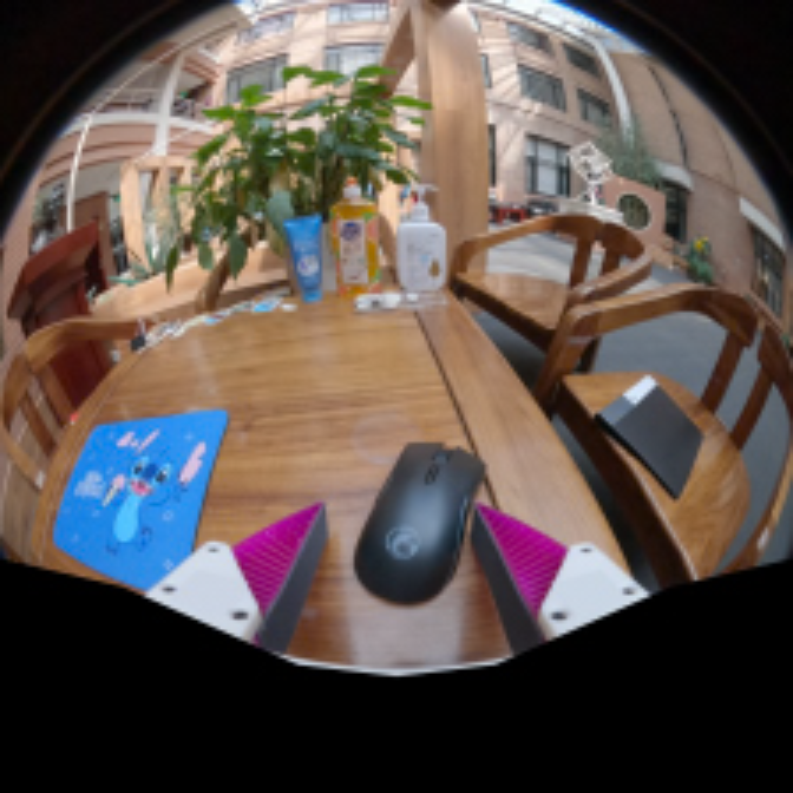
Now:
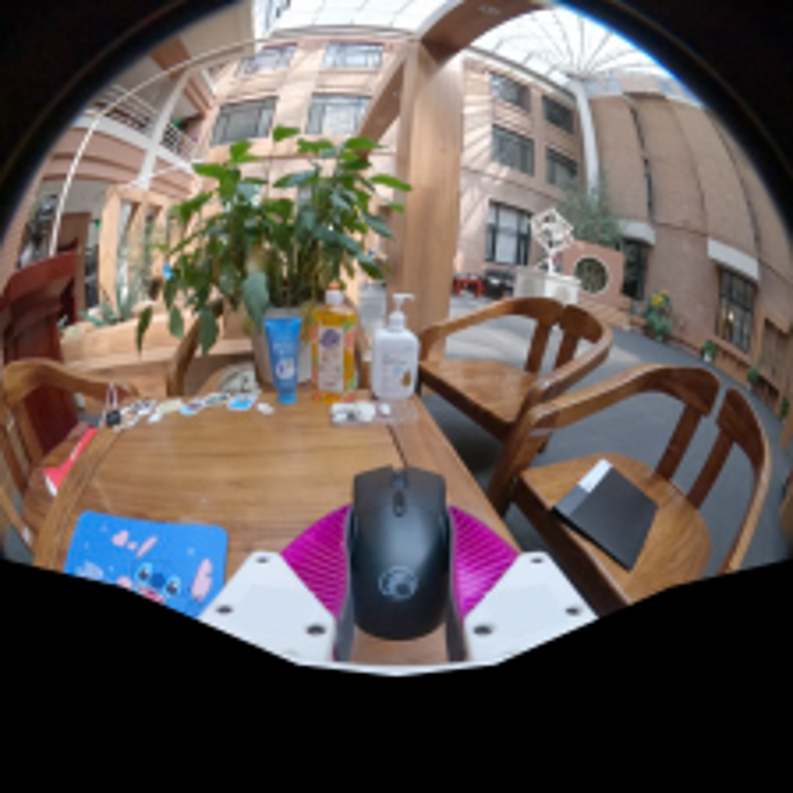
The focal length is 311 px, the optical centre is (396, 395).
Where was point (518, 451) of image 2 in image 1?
[560, 353]
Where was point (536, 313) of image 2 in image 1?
[576, 231]
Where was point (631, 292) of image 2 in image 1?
[674, 232]
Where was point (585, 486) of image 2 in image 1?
[631, 398]
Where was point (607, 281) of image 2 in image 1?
[649, 219]
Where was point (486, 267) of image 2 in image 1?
[528, 197]
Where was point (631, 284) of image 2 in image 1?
[673, 226]
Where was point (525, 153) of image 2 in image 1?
[556, 92]
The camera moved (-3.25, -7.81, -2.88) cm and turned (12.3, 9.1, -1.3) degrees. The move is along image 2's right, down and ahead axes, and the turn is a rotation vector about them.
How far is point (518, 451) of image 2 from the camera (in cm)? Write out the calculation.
In image 1: (560, 353)
Lens distortion: too large to triangulate
Depth by eye ≈ 67.6 cm
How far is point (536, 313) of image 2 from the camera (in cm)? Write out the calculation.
In image 1: (576, 231)
Lens distortion: too large to triangulate
Depth by eye ≈ 133.7 cm
